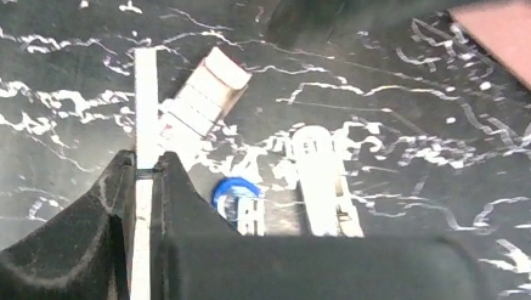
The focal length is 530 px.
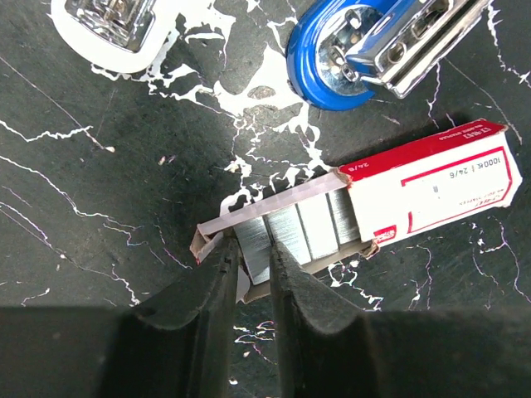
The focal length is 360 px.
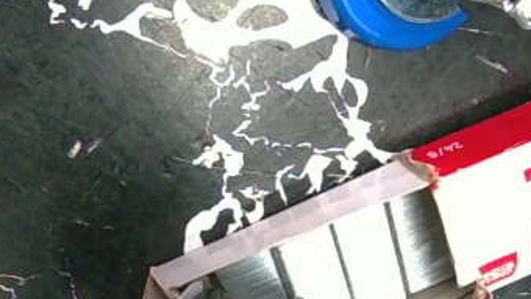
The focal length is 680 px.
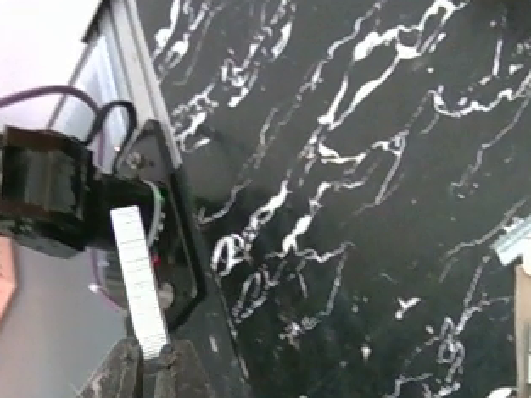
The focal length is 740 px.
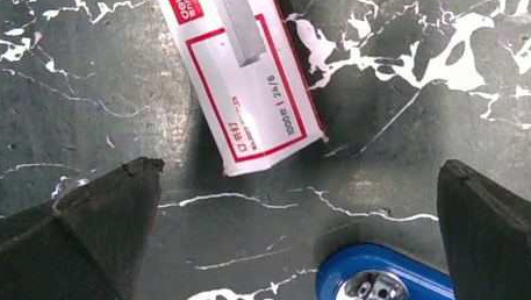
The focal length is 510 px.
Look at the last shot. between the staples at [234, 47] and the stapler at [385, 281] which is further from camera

stapler

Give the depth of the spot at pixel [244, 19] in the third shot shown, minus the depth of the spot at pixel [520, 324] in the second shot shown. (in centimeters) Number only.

9.7

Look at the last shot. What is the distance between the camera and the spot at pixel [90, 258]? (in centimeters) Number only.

11.2

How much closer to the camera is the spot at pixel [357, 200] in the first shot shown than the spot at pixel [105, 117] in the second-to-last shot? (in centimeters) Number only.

26.2

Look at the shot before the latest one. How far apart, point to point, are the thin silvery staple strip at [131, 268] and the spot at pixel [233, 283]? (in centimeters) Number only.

36.2

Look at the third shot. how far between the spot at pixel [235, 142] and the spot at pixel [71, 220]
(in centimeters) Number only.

3.6

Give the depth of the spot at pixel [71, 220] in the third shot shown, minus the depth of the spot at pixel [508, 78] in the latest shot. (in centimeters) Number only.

-4.0

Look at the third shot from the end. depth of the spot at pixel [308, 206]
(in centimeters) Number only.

14.7

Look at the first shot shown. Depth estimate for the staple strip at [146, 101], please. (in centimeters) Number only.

13.6

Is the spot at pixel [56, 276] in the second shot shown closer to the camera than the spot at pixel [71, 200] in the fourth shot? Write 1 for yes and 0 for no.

1

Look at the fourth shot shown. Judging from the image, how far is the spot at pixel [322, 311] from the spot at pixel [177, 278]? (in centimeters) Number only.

16.6

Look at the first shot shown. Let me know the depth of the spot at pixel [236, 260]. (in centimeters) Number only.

3.5

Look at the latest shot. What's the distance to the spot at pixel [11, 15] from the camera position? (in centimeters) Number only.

18.0

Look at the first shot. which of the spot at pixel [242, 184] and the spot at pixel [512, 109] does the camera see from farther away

spot at pixel [512, 109]

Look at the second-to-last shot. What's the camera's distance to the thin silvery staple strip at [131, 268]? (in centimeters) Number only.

14.6

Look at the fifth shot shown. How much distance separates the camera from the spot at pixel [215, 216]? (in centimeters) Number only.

19.9

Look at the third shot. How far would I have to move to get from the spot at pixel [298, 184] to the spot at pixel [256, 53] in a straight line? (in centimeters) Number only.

3.1

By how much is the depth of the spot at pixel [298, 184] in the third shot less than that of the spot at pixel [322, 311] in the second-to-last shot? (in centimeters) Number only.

27.8

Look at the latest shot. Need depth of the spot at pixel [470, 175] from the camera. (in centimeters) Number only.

12.2

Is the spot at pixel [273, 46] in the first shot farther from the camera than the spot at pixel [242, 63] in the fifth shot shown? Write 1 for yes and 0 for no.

1

